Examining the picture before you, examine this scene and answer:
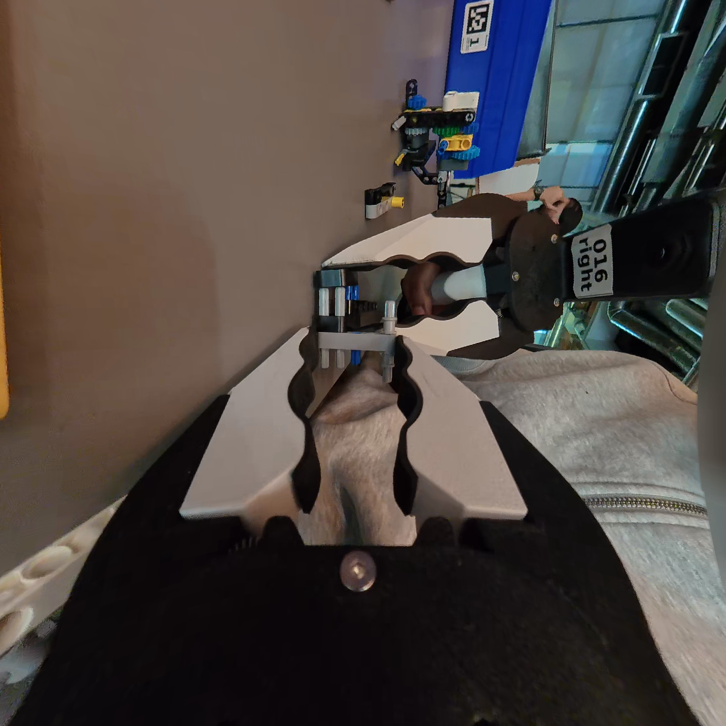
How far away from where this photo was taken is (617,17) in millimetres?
4183

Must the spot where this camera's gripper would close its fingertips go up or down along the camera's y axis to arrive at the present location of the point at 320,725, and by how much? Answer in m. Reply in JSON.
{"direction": "down", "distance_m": 0.058}

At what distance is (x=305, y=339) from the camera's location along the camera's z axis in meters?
0.124

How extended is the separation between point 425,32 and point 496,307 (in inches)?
10.04

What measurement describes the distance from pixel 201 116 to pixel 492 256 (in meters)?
0.161

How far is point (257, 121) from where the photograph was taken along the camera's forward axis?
95mm

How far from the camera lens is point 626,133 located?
4.364m

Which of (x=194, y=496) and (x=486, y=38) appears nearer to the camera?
(x=194, y=496)

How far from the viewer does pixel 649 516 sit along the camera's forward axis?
17.8cm

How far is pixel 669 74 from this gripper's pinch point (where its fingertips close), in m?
6.611

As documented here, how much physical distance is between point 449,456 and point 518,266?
0.154 m

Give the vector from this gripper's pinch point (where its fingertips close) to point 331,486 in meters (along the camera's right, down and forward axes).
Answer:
(-0.019, 0.086, 0.024)

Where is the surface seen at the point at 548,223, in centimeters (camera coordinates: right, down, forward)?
(11.6, -8.7, 19.1)

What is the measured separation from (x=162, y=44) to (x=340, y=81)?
0.101m

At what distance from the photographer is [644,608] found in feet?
0.513

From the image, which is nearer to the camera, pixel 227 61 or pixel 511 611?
pixel 511 611

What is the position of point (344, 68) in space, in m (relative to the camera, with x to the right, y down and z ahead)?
(-0.009, -0.136, 0.140)

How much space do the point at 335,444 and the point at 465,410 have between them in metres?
0.115

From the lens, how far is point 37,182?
0.167ft

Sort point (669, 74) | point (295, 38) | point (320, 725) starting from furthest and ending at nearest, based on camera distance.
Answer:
1. point (669, 74)
2. point (295, 38)
3. point (320, 725)

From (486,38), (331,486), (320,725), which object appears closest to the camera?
(320,725)

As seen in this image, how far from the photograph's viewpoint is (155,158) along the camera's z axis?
0.068 meters

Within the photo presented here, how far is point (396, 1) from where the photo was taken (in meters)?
0.187

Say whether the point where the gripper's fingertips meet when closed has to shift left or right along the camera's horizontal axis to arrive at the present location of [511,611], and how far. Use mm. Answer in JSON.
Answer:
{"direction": "right", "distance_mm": 22}

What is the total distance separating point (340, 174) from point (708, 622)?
28.7cm

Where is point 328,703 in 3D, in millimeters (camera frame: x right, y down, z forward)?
(-4, 42, 38)

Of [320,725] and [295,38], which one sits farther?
[295,38]
